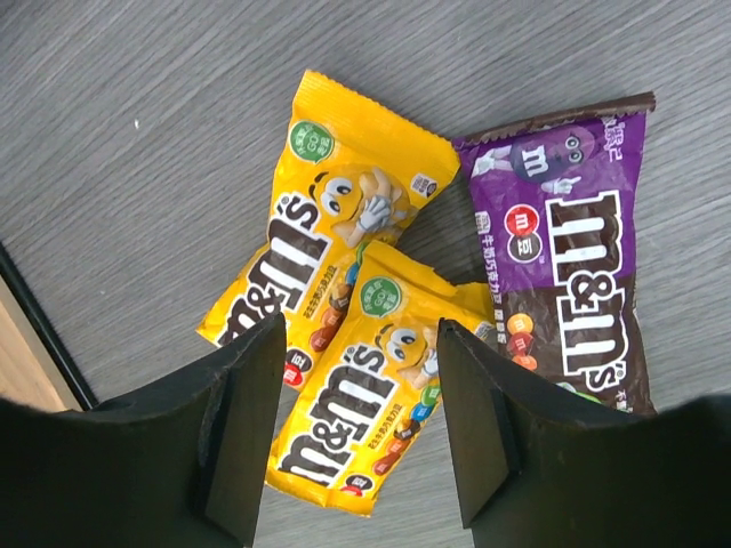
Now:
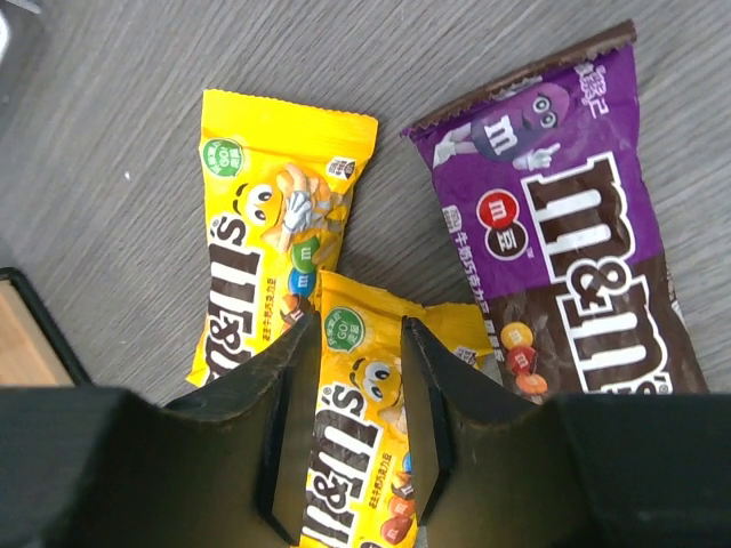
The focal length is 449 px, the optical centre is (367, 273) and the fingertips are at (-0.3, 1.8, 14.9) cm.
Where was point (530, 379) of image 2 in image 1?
[524, 359]
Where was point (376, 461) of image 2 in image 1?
[386, 410]
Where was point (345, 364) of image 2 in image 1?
[373, 328]
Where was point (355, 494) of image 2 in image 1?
[358, 437]
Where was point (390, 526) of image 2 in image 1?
[382, 462]
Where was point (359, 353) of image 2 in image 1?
[389, 319]
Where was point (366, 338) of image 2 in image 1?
[400, 307]
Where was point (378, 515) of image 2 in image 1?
[375, 454]
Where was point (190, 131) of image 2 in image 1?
[221, 94]
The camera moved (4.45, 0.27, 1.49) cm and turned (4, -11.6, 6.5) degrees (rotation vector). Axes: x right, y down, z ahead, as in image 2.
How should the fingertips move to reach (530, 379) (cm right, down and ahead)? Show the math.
Match in image 1: (524, 359)
Lens distortion: small
With the camera's turn undone = (524, 359) rotated by (-4, 11.6, -6.5) degrees = (651, 376)
Shift in x = 651 - 530 = 121 px
Pixels from centre = 651 - 367 = 284 px
Depth = (focal length · move right - pixels from centre · move ahead) / shift = (449 · 4.45 - 284 · 1.49) / 121 = (1998.05 - 423.16) / 121 = 1574.89 / 121 = 13.0 cm
Right of the camera = (x - centre x) · depth / focal length = (530 - 367) · 13.0 / 449 = 4.7 cm
Down from the camera = (y - centre y) · depth / focal length = (379 - 273) · 13.0 / 449 = 3.1 cm
From the fingertips = (right, down, depth) - fingertips = (4.7, 3.1, 13.0) - (-0.3, 1.8, 14.9) = (5.0, 1.3, -1.9) cm
Between the fingers? no
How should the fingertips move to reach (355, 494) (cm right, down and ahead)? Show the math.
Match in image 1: (358, 437)
Lens distortion: small
With the camera's turn undone = (358, 437) rotated by (-4, 11.6, -6.5) degrees = (472, 472)
Shift in x = 472 - 355 = 117 px
Pixels from centre = 472 - 367 = 105 px
Depth = (focal length · move right - pixels from centre · move ahead) / shift = (449 · 4.45 - 105 · 1.49) / 117 = (1998.05 - 156.45) / 117 = 1841.6 / 117 = 15.7 cm
Right of the camera = (x - centre x) · depth / focal length = (355 - 367) · 15.7 / 449 = -0.4 cm
Down from the camera = (y - centre y) · depth / focal length = (494 - 273) · 15.7 / 449 = 7.7 cm
From the fingertips = (right, down, depth) - fingertips = (-0.4, 7.7, 15.7) - (-0.3, 1.8, 14.9) = (-0.1, 5.9, 0.8) cm
Between the fingers? no
